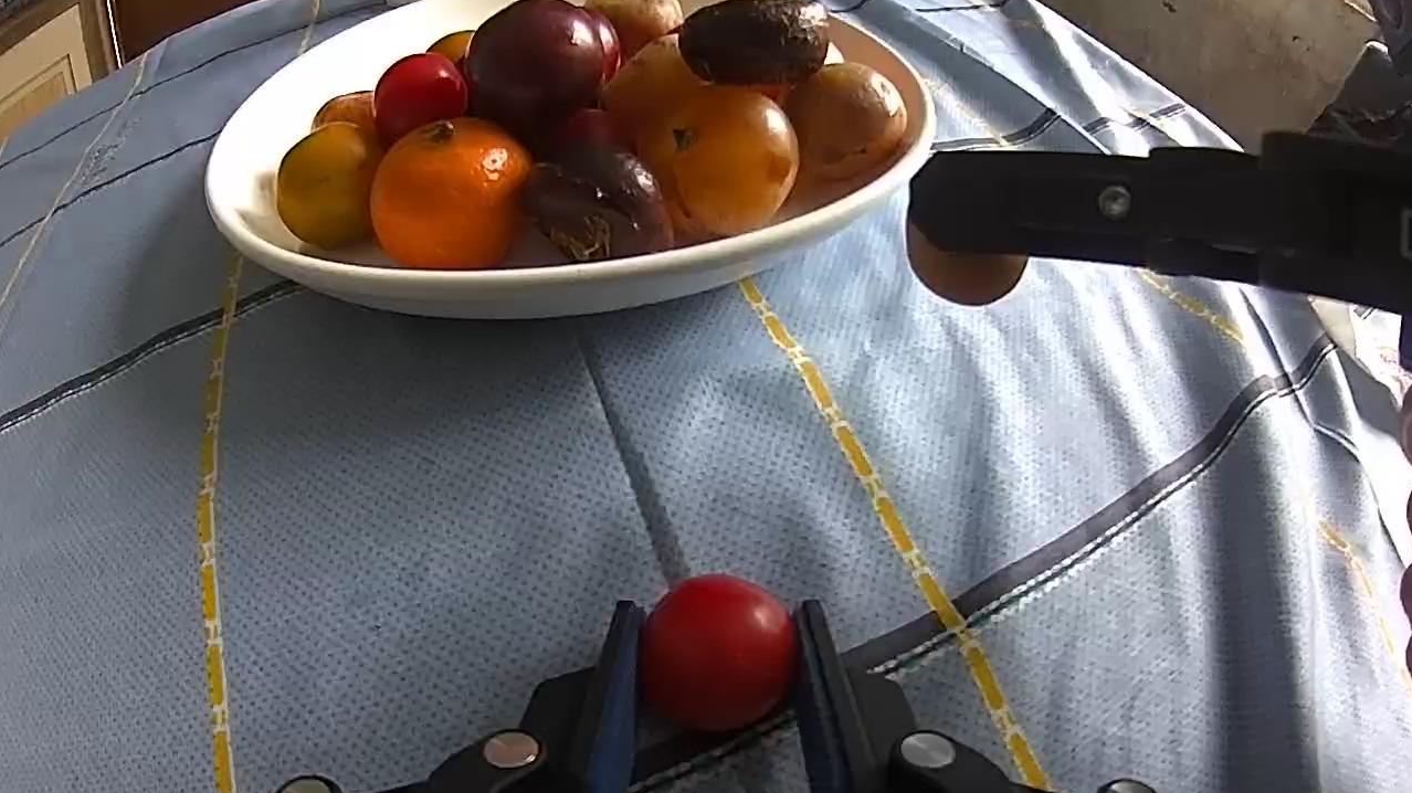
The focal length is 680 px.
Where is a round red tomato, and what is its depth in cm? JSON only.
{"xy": [716, 647], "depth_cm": 10.6}
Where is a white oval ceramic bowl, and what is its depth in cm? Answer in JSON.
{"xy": [262, 129], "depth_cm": 18.7}
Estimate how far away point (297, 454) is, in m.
0.15
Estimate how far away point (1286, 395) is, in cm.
18.6
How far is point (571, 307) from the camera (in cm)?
14.7
